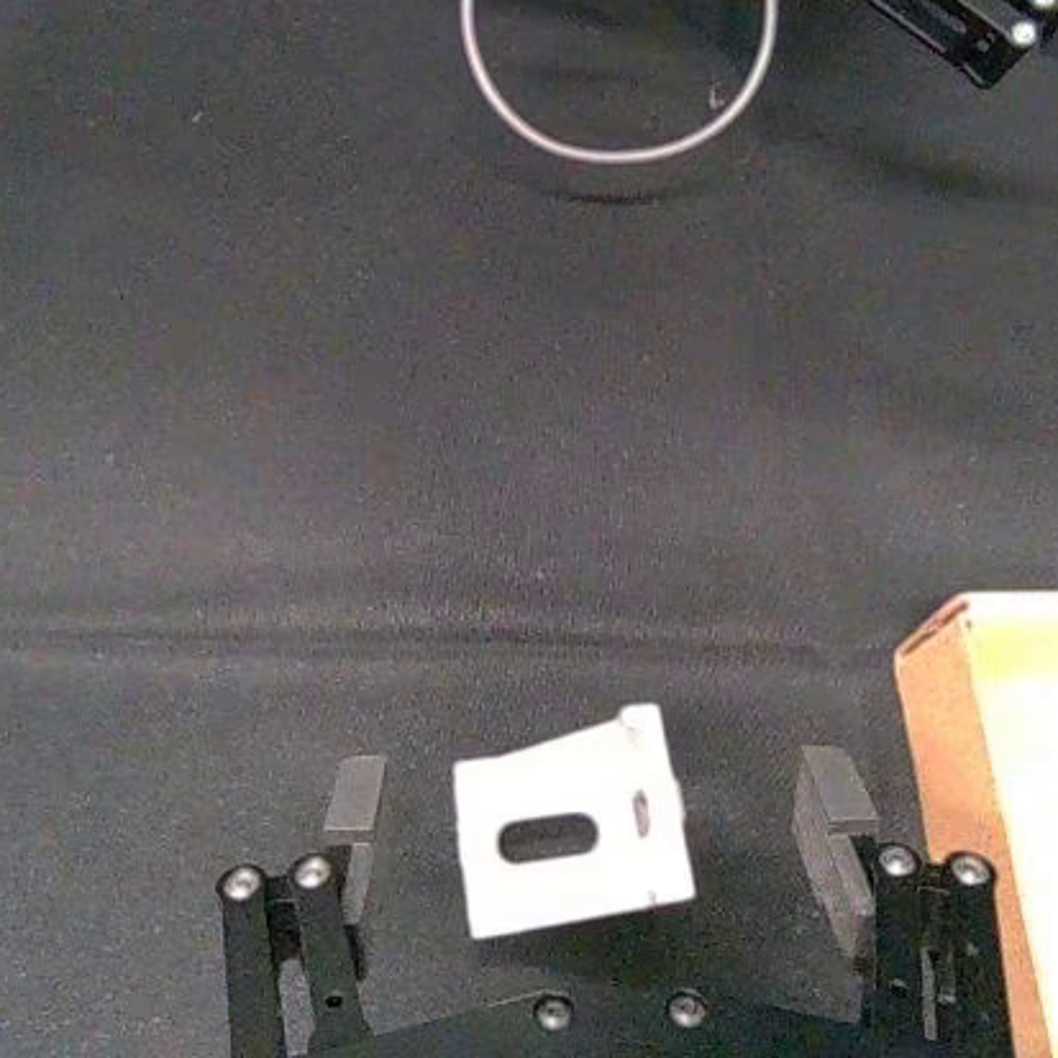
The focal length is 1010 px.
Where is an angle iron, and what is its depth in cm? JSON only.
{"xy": [572, 854], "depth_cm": 21.4}
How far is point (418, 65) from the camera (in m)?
0.324
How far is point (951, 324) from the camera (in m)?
0.291
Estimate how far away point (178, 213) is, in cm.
29.0
